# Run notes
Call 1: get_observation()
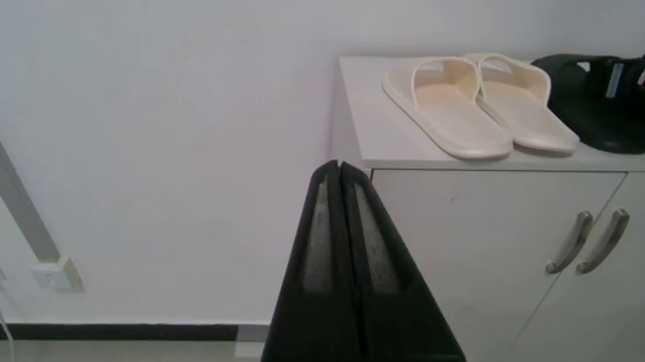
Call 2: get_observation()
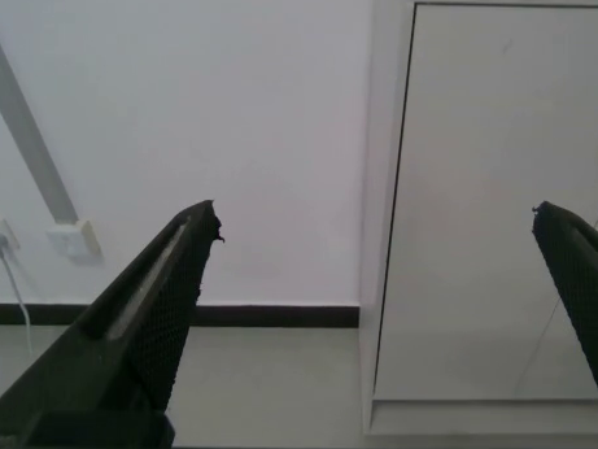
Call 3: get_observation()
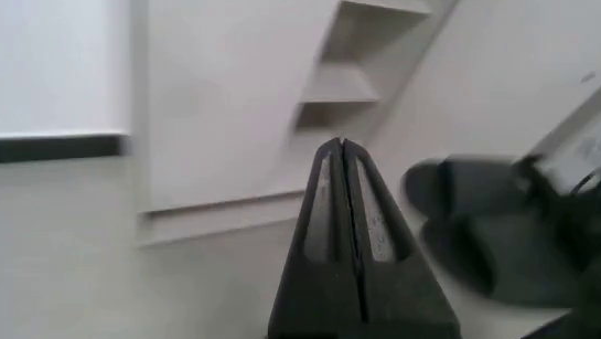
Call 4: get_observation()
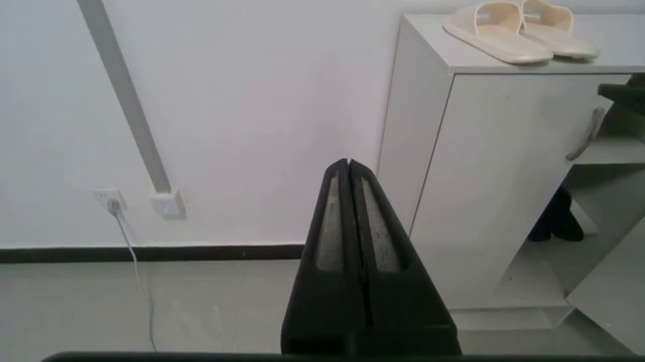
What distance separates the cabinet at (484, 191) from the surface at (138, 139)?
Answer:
approx. 0.596m
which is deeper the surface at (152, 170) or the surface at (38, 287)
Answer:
the surface at (38, 287)
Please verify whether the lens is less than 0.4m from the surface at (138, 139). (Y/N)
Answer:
N
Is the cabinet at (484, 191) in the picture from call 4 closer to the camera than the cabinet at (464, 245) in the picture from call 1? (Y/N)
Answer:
N
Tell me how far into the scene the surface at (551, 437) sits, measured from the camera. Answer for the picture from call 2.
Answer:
approx. 0.638m
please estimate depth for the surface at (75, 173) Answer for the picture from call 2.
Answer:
approx. 0.636m
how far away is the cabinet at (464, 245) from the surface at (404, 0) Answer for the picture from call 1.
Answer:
approx. 0.283m
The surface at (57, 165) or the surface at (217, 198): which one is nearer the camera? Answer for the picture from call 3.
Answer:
the surface at (217, 198)
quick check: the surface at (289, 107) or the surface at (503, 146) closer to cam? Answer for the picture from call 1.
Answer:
the surface at (503, 146)
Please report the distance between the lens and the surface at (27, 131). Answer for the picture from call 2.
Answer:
approx. 0.593m
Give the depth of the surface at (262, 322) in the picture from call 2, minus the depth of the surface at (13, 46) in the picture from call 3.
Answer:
0.316m
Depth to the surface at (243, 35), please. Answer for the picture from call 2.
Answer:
approx. 0.517m
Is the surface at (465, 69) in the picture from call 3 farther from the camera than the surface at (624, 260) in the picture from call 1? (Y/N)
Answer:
Y
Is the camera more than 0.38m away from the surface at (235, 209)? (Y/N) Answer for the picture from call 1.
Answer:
Y
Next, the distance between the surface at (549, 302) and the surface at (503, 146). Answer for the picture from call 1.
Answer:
approx. 0.224m
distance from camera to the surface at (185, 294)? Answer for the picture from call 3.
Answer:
approx. 0.632m
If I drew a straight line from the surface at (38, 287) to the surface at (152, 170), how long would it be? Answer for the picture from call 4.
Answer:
approx. 0.468m
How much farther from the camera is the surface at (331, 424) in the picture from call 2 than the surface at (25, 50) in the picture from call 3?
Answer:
0.189m
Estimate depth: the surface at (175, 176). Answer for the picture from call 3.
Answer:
approx. 0.456m
